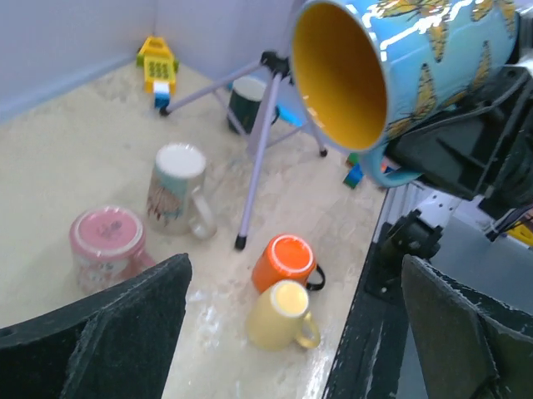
Would sliding the orange mug @ <286, 262> a little leftward in the image bring it nearer to the blue butterfly mug @ <391, 57>? Answer: no
When the yellow mug @ <281, 316> is pulled away from the blue butterfly mug @ <391, 57>, which side of the yellow mug @ <281, 316> goes first, left or right? Answer: left
If a radar at the camera scanned the scene, which of the blue butterfly mug @ <391, 57> or the pink mug @ <107, 234> would give the shorter echo delay? Answer: the blue butterfly mug
Which direction, left or right as seen in the image, should the orange mug @ <286, 262> be nudged to get it farther from the pink mug @ <107, 234>? Answer: right
If a depth map placed the blue butterfly mug @ <391, 57> at the distance where the orange mug @ <286, 262> really is, would the mapped distance for the blue butterfly mug @ <391, 57> be too high or too low? Answer: too high
